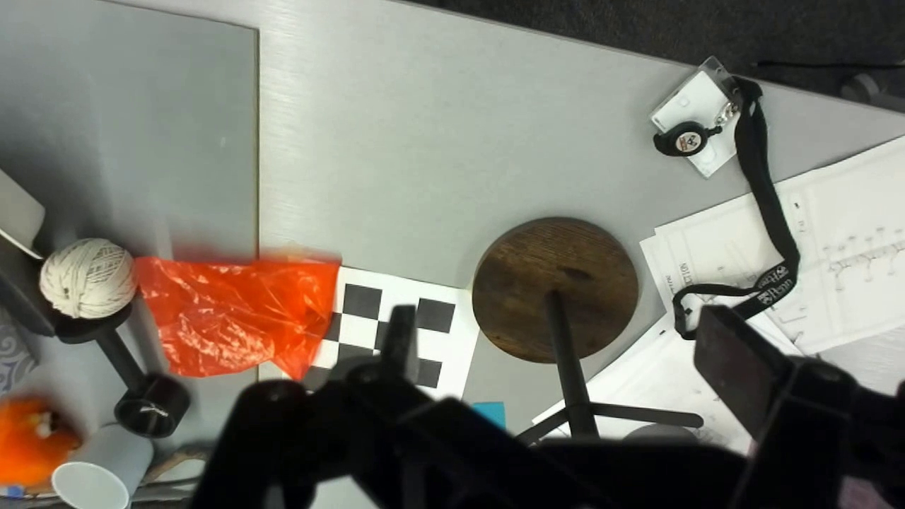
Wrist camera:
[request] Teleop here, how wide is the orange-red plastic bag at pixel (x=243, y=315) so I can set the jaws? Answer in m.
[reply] Probably around 0.183 metres.
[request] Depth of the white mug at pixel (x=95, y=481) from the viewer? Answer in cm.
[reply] Depth: 61.8 centimetres.
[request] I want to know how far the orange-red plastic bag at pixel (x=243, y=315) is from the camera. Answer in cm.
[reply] 55.7 centimetres.
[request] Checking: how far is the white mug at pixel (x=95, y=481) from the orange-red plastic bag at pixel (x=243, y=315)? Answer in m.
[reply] They're about 0.293 metres apart.
